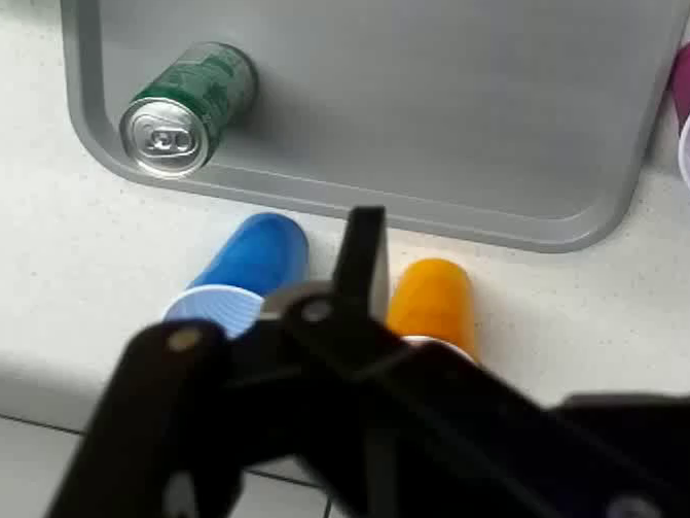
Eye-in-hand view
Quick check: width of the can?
That'd be about 5.3 centimeters.
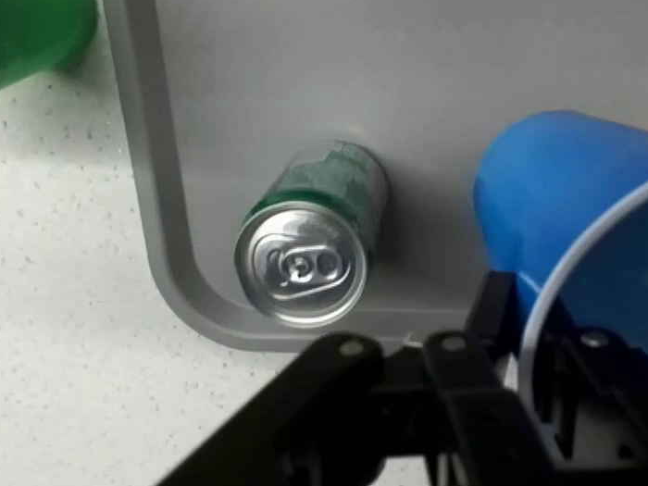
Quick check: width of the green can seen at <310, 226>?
That'd be about 5.1 centimeters.
